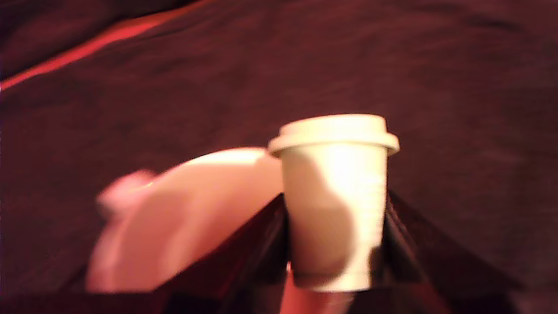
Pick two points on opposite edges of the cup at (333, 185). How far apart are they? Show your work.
Actual span ≈ 4.0 cm
Edge pixels: (333, 115), (333, 290)
Apparent span = 290 - 115 = 175 px
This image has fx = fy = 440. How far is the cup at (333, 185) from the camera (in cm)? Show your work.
Distance = focal length × actual span / apparent span = 440 × 4.0 / 175 = 10.1 cm
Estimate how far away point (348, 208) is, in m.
0.102
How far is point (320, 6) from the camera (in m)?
0.372
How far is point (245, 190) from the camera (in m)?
0.174
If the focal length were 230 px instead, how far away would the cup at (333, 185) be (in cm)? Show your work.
Distance = focal length × actual span / apparent span = 230 × 4.0 / 175 = 5.3 cm
